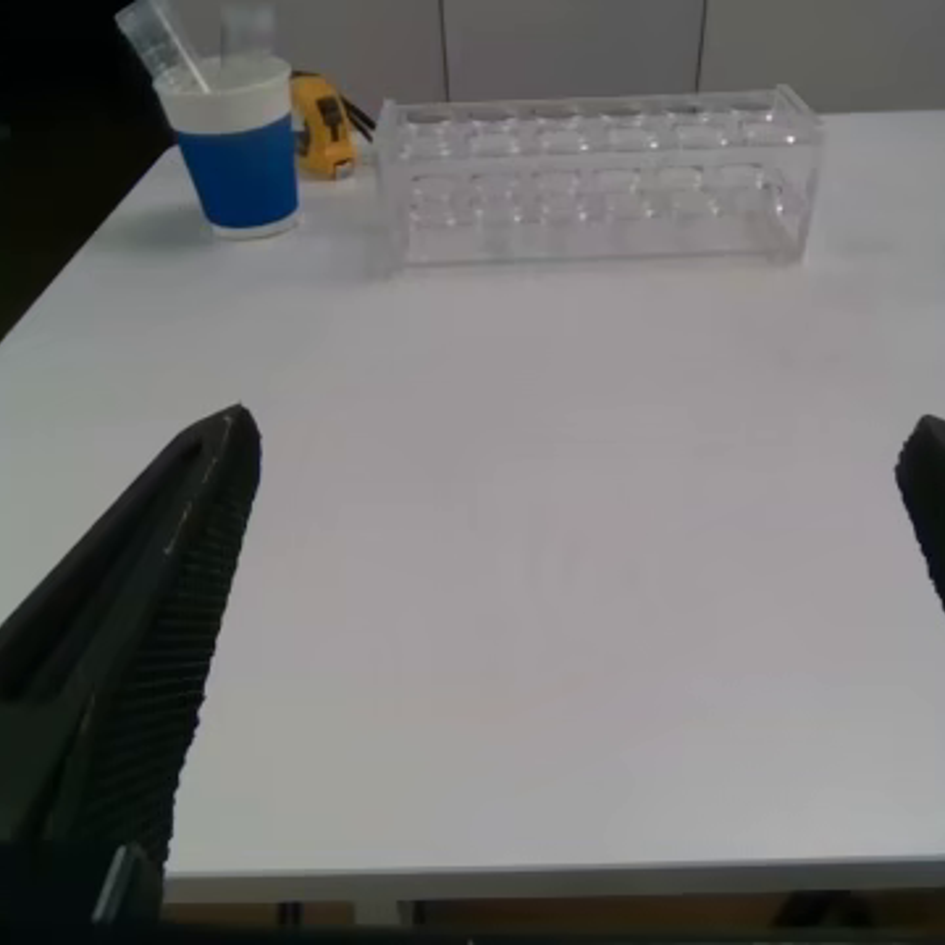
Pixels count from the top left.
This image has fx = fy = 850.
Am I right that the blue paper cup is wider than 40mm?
Yes.
